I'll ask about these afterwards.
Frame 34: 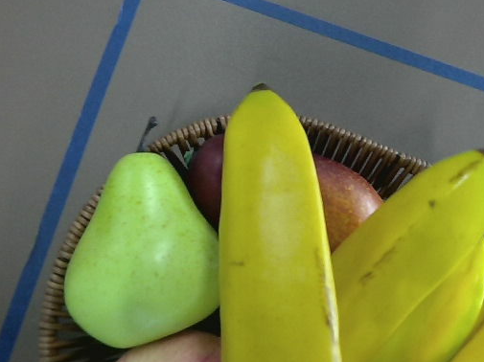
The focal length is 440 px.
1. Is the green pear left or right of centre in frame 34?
Left.
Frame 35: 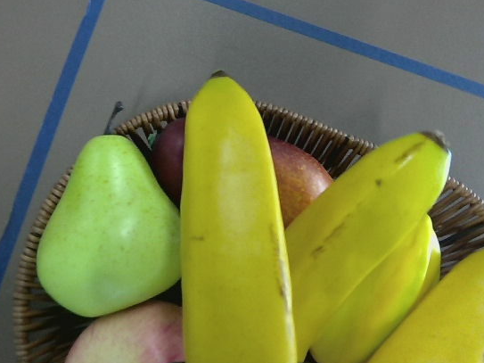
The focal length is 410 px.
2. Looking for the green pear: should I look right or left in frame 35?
Left.
